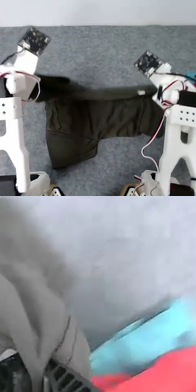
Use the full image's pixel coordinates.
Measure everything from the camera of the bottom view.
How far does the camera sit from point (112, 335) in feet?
0.940

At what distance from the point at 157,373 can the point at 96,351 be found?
42 millimetres

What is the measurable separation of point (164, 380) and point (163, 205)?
0.471ft

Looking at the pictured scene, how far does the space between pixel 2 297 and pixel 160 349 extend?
0.152m

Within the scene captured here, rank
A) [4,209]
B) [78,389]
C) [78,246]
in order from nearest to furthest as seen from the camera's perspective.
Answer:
1. [78,389]
2. [4,209]
3. [78,246]

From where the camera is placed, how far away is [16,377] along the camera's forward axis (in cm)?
12.0

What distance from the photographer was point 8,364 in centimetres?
12.2

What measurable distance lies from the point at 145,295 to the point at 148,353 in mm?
59

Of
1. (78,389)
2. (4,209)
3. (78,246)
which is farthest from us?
(78,246)

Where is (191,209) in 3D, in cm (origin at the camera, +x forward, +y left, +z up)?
(32.4, -7.8, 7.1)

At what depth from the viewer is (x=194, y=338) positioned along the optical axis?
0.907 ft

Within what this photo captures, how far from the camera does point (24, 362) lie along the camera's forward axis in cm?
12.8

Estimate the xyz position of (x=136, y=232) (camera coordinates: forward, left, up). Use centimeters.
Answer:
(29.3, -3.0, 4.8)

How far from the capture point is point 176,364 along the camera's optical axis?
0.254m

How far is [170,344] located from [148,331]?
0.062ft

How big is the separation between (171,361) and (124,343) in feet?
0.112

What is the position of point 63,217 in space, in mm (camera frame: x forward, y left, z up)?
(257, 24, 53)

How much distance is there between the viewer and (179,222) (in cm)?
31.8

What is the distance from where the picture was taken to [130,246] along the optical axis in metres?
0.290

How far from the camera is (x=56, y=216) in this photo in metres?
0.254

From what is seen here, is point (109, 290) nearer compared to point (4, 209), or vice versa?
point (4, 209)

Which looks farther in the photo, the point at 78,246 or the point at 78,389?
the point at 78,246
